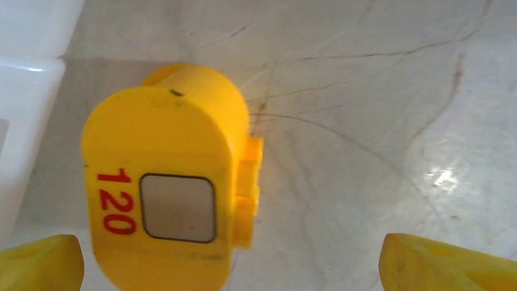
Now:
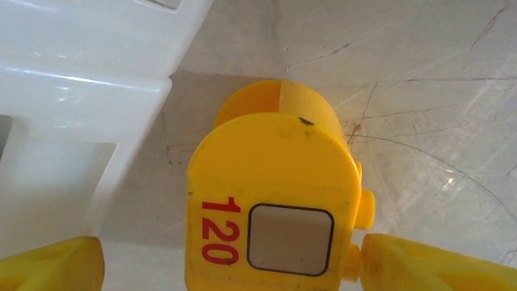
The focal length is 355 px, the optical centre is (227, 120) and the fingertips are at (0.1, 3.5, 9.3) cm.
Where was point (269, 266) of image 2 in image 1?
[165, 234]
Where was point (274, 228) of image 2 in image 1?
[163, 197]
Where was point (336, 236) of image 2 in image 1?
[219, 202]
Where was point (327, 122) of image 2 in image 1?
[207, 96]
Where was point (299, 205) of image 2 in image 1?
[182, 173]
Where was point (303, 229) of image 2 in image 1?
[188, 196]
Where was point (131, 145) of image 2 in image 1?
[25, 122]
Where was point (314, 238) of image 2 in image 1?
[200, 205]
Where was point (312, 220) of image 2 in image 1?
[196, 187]
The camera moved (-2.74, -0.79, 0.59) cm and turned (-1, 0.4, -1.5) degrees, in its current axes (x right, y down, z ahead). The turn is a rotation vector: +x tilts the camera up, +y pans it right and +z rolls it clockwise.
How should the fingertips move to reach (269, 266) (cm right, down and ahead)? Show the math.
Match in image 1: (165, 234)
Lens distortion: small
Corrected for the turn = (165, 234) rotated by (1, -0.4, 1.5) degrees = (160, 226)
Shift in x = 160 − 269 = -109 px
Pixels from centre = 160 − 227 = -67 px
Depth = (focal length × move right − pixels from centre × move ahead) ÷ shift = (355 × (-2.74) − (-67) × 0.59) ÷ (-109) = (-972.7 − (-39.53)) ÷ (-109) = -933.17 ÷ (-109) = 8.6 cm
Right of the camera = (x − centre x) × depth ÷ focal length = (269 − 227) × 8.6 ÷ 355 = 1.0 cm
Down from the camera = (y − centre y) × depth ÷ focal length = (266 − 120) × 8.6 ÷ 355 = 3.5 cm
Offset = (right, down, depth) − fingertips = (1.0, 3.5, 8.6) − (0.1, 3.5, 9.3) = (0.9, 0.0, -0.7) cm
If I closed now, would that point be between the fingertips? yes
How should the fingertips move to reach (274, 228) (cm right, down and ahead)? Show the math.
Match in image 1: (163, 197)
Lens distortion: small
Corrected for the turn = (163, 197) rotated by (1, -0.4, 1.5) degrees = (159, 189)
Shift in x = 159 − 274 = -115 px
Pixels from centre = 159 − 227 = -68 px
Depth = (focal length × move right − pixels from centre × move ahead) ÷ shift = (355 × (-2.74) − (-68) × 0.59) ÷ (-115) = (-972.7 − (-40.12)) ÷ (-115) = -932.58 ÷ (-115) = 8.1 cm
Right of the camera = (x − centre x) × depth ÷ focal length = (274 − 227) × 8.1 ÷ 355 = 1.1 cm
Down from the camera = (y − centre y) × depth ÷ focal length = (228 − 120) × 8.1 ÷ 355 = 2.5 cm
Offset = (right, down, depth) − fingertips = (1.1, 2.5, 8.1) − (0.1, 3.5, 9.3) = (1.0, -1.0, -1.2) cm
If I closed now, would that point be between the fingertips? maybe
